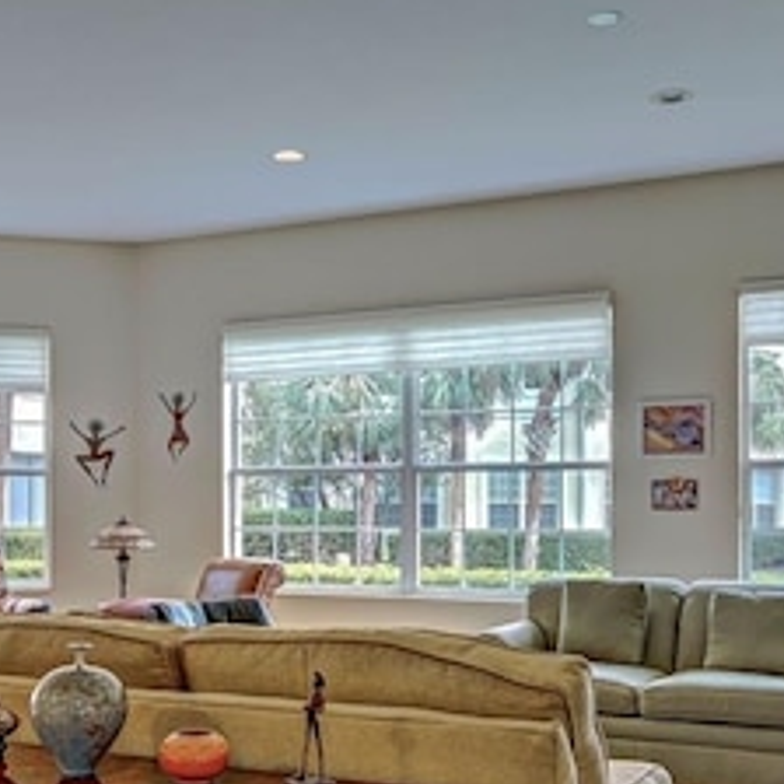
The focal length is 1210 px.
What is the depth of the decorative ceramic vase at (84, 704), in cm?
199.2
